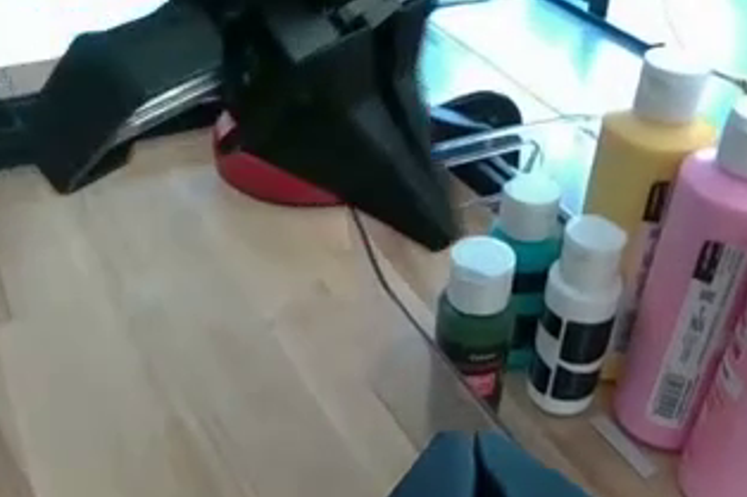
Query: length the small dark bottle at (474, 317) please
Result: 6.4 cm.
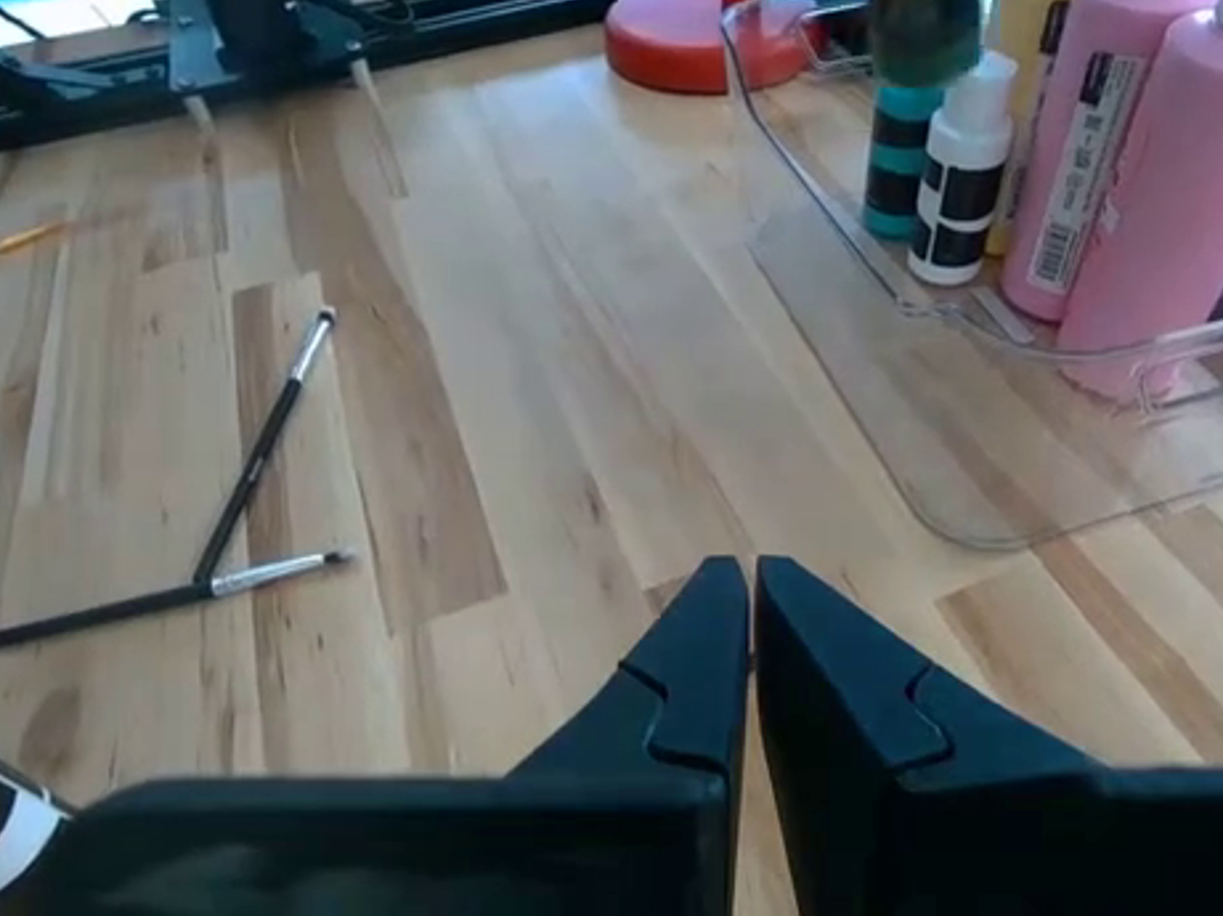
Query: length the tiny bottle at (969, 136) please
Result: 10.3 cm.
